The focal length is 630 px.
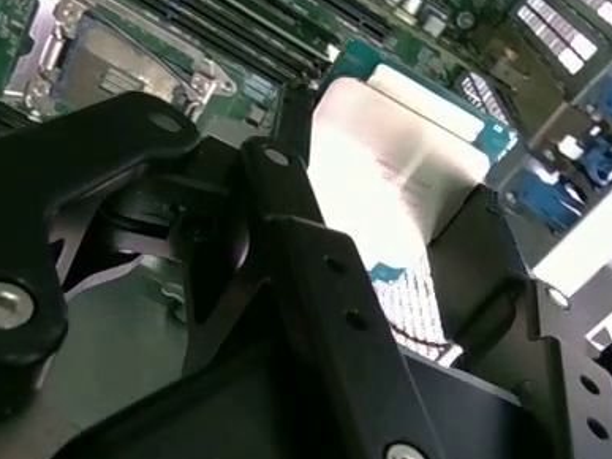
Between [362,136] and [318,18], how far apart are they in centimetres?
17.5

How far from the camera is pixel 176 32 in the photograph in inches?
11.99

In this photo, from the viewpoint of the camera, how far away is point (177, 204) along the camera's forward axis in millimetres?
107

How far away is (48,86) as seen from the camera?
1.053 feet

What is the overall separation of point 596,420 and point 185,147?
76 millimetres

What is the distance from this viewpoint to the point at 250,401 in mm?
72

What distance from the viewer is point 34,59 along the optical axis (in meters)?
0.306

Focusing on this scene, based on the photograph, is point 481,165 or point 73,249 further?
point 481,165

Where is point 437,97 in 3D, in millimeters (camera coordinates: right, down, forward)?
(31, -31, 147)

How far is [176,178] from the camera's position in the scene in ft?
0.346

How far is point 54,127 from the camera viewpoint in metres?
0.096

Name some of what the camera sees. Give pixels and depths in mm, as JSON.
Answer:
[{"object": "cpu", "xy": [394, 146], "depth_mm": 144}]

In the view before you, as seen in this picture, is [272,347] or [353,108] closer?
[272,347]

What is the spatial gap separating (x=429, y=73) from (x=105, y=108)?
235 millimetres

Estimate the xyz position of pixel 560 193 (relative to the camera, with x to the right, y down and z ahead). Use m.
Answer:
(0.085, -0.012, 0.206)

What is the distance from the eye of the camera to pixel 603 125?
20.7cm

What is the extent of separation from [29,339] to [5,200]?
2.3cm

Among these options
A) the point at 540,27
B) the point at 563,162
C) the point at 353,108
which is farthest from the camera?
the point at 540,27
